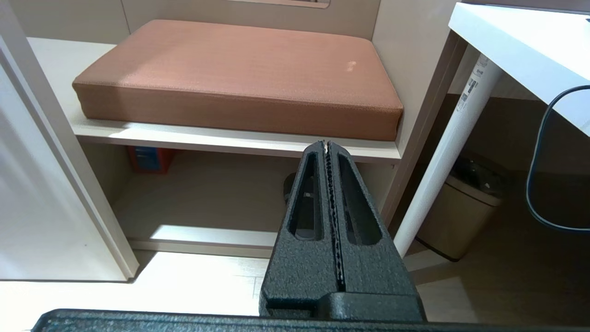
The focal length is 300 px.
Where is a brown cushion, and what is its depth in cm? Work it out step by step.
Position in the image: (239, 74)
Edge pixels: (89, 66), (394, 89)
Size in pixels = sqrt((394 - 89)^2 + (89 - 66)^2) = 306 px
Real size ≈ 65.9 cm
Depth = focal length * real size / size in pixels = 300 * 65.9 / 306 = 64.6 cm
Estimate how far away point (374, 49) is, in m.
0.856
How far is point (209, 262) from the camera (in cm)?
86.6
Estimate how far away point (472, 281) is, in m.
0.877
